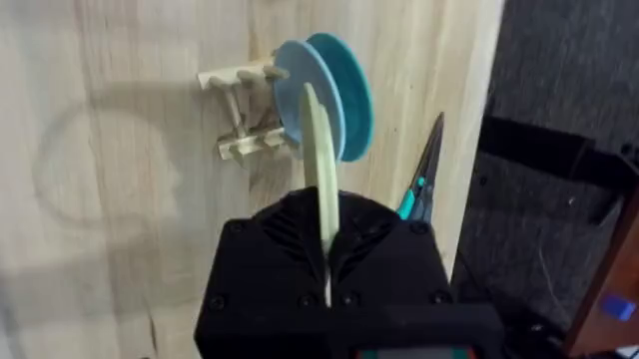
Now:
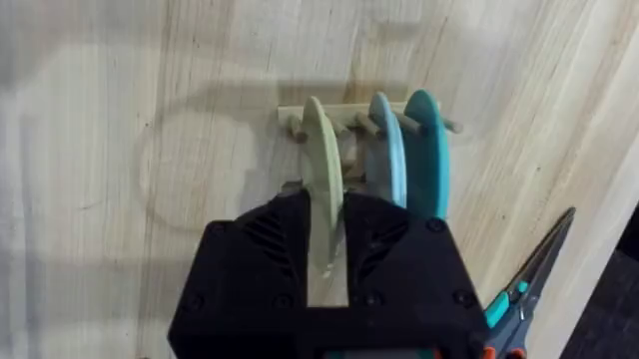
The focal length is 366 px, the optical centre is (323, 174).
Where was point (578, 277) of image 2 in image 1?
[459, 165]
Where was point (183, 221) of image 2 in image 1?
[134, 188]
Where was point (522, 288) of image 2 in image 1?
[421, 183]
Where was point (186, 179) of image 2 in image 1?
[128, 151]
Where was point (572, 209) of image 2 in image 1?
[442, 114]
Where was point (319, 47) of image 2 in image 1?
[219, 15]
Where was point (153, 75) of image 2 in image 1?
[75, 62]
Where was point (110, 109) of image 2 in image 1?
[41, 100]
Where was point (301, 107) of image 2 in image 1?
[215, 68]
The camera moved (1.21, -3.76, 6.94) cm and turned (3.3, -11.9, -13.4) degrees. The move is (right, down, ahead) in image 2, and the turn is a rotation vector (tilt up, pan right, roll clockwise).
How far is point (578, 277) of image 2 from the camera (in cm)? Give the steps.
Same point in image 1: (459, 165)
Lens distortion: small
Corrected for the turn = (459, 165) rotated by (-3.3, 11.9, 13.4) degrees = (550, 231)
Parallax in y = 231 - 277 = -46 px
Pixels from centre = 231 - 174 = 57 px
Depth = (focal length × move down - pixels from centre × move ahead) / parallax = (366 × (-3.76) - 57 × 6.94) / (-46) = (-1376.16 - 395.58) / (-46) = -1771.74 / (-46) = 38.5 cm
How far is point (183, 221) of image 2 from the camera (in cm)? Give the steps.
Same point in image 1: (134, 188)
Lens distortion: small
Corrected for the turn = (134, 188) rotated by (-3.3, 11.9, 13.4) degrees = (221, 175)
Parallax in y = 175 - 221 = -46 px
Pixels from centre = 175 - 174 = 1 px
Depth = (focal length × move down - pixels from centre × move ahead) / parallax = (366 × (-3.76) - 1 × 6.94) / (-46) = (-1376.16 - 6.94) / (-46) = -1383.1 / (-46) = 30.1 cm
